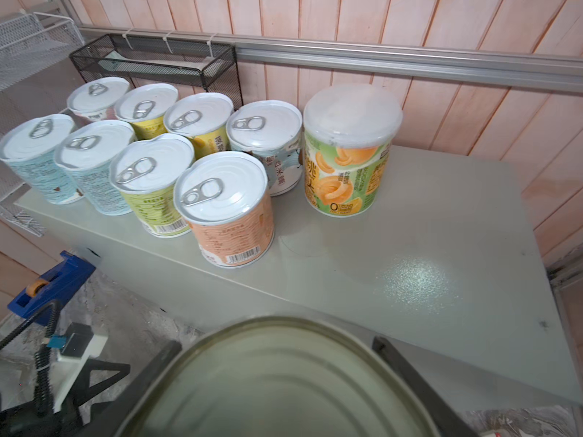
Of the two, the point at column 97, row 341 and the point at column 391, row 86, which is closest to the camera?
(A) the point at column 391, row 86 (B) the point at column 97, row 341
(B) the point at column 97, row 341
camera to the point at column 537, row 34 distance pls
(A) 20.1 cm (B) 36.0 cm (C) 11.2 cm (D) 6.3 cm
(B) 36.0 cm
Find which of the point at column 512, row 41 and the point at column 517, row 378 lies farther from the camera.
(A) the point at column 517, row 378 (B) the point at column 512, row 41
(B) the point at column 512, row 41
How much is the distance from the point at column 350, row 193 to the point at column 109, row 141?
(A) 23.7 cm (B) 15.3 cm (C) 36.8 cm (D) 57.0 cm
(A) 23.7 cm
